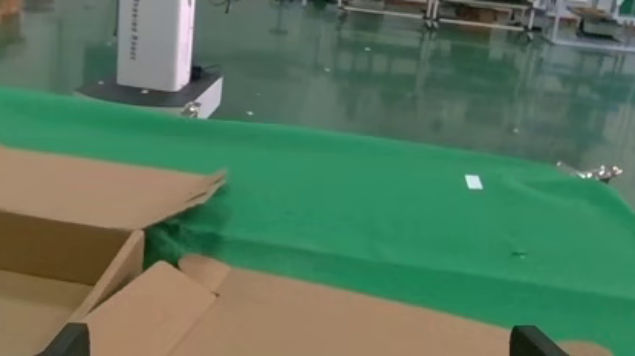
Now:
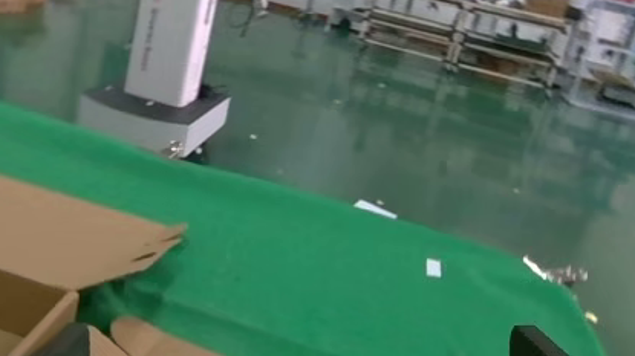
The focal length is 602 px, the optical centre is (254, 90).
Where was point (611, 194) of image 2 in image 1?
[603, 125]
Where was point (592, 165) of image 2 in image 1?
[582, 100]
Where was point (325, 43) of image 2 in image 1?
[304, 17]
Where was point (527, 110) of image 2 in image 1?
[511, 55]
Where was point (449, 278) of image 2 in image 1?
[490, 189]
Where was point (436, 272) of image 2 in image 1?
[477, 185]
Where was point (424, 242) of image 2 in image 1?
[458, 161]
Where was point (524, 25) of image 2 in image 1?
out of view
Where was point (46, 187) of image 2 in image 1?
[76, 155]
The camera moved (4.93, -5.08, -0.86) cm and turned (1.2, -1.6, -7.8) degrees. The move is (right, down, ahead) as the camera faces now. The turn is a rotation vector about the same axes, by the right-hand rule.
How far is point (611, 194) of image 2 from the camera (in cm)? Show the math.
In image 1: (603, 125)
Lens distortion: small
Corrected for the turn = (603, 125) rotated by (-1.2, 1.6, 7.8) degrees = (618, 187)
Shift in x = 618 - 611 = 7 px, too small to triangulate
Depth ≈ 361.2 cm
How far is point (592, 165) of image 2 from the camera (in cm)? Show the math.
In image 1: (582, 100)
Lens distortion: small
Corrected for the turn = (582, 100) rotated by (-1.2, 1.6, 7.8) degrees = (599, 159)
Shift in x = 599 - 592 = 7 px, too small to triangulate
Depth ≈ 409.0 cm
